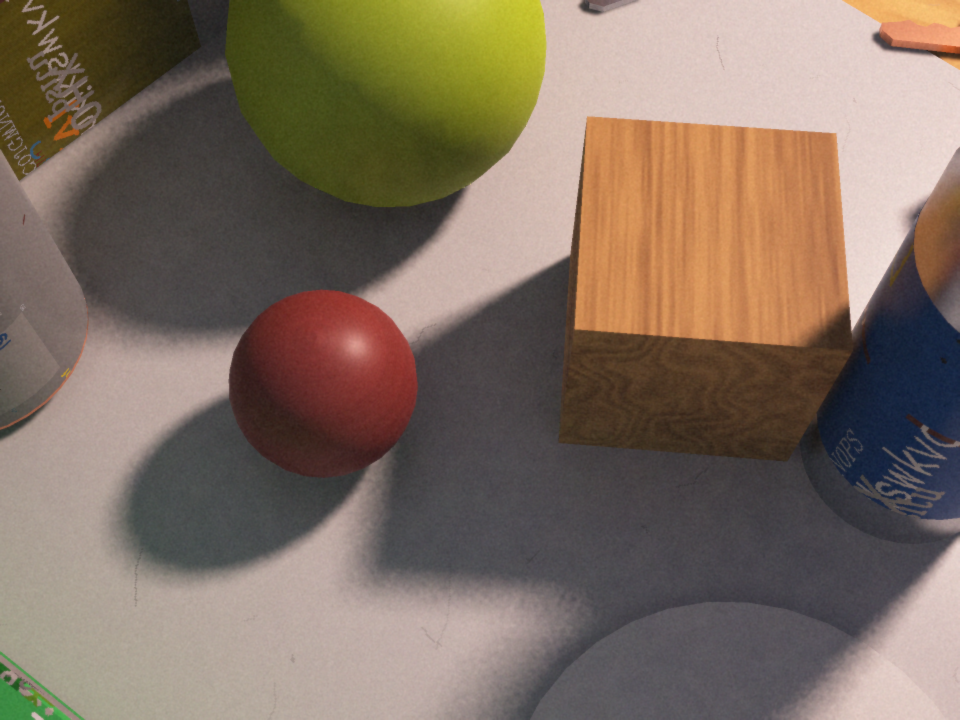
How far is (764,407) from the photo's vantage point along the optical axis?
23.3cm

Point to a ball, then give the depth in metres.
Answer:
[323, 383], 0.222 metres

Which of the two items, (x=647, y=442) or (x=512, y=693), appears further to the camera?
(x=647, y=442)

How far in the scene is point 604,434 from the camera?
251mm

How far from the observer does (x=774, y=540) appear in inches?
9.68

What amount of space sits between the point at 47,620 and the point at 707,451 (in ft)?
0.481

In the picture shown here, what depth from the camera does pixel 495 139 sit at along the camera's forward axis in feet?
0.838

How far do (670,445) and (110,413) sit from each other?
0.419 ft

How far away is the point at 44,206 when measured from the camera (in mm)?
289

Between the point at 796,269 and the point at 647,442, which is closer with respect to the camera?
the point at 796,269

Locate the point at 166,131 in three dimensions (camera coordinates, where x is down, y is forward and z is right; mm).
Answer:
(-61, 300, -83)

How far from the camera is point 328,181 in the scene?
0.841 feet

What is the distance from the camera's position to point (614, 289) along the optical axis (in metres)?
0.216

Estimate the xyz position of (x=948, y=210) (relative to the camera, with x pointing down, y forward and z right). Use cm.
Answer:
(-2.3, 17.6, 7.3)

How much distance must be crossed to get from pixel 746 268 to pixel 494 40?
7.3cm

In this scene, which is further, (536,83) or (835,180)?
(536,83)

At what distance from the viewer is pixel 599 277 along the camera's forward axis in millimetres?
217

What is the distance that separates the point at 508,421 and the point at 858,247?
10.0 centimetres
